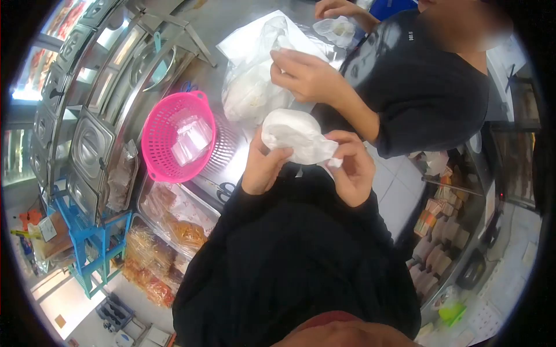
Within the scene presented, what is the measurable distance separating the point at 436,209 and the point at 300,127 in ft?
5.954

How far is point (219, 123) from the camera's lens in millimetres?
509

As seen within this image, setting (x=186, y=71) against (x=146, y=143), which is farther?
(x=186, y=71)

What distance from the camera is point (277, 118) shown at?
0.765 feet

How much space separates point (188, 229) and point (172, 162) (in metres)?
0.215

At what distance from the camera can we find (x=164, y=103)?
37.7 cm

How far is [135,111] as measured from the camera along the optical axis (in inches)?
18.88

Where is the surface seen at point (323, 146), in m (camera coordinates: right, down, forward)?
(0.066, -0.036, 0.239)

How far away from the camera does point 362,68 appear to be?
1.092 feet

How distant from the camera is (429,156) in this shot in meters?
1.148

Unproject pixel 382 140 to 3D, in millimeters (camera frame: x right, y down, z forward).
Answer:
(213, -65, 308)

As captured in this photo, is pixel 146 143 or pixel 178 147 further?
pixel 178 147

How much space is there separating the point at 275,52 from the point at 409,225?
6.039ft

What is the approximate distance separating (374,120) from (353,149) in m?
0.143

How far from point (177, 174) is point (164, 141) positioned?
123mm

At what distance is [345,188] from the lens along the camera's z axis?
24.0 centimetres

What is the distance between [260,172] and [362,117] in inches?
8.01

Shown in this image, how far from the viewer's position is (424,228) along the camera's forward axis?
1.222 meters

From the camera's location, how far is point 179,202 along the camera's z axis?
50.7cm

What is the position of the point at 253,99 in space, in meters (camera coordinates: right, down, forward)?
(-0.050, -0.163, 0.370)
